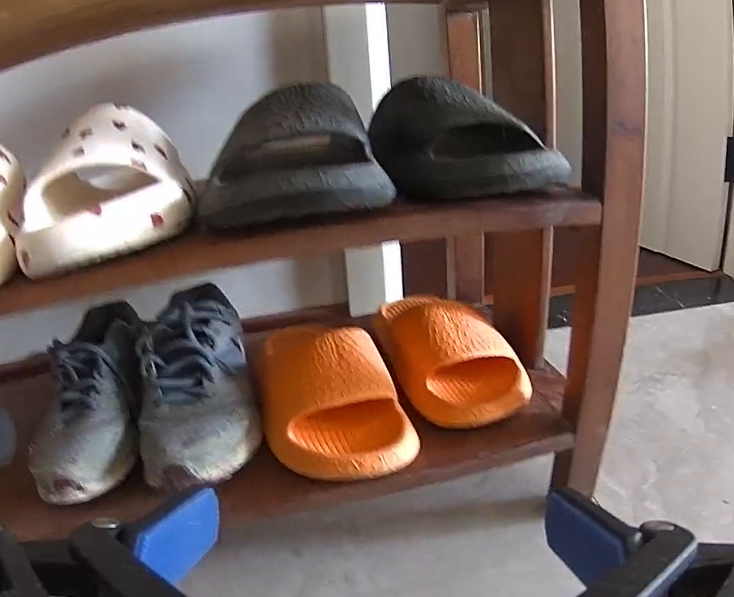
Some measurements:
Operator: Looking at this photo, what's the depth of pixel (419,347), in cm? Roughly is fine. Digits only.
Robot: 42
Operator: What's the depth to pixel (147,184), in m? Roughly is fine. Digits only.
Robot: 0.29
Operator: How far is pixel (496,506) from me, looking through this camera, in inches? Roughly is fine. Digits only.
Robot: 17
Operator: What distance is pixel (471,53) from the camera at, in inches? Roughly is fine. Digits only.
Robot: 20
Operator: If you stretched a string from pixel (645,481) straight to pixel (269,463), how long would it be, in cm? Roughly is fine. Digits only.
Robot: 35
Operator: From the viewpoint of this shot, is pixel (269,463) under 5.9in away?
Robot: Nope
